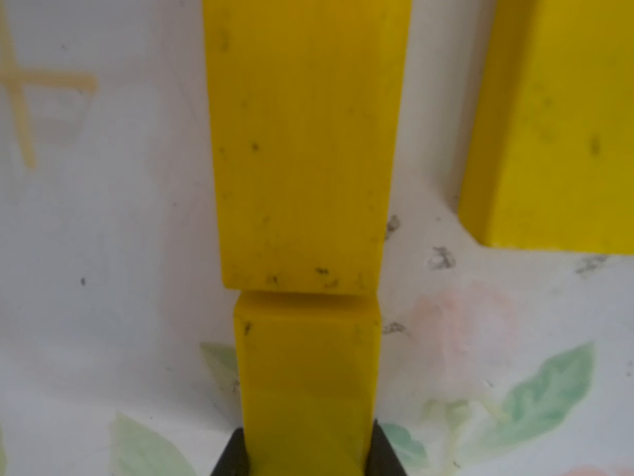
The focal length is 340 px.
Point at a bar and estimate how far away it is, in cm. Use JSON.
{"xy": [308, 370], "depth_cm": 7.0}
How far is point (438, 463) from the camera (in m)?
0.10
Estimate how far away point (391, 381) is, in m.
0.09
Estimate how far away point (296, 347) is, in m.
0.07
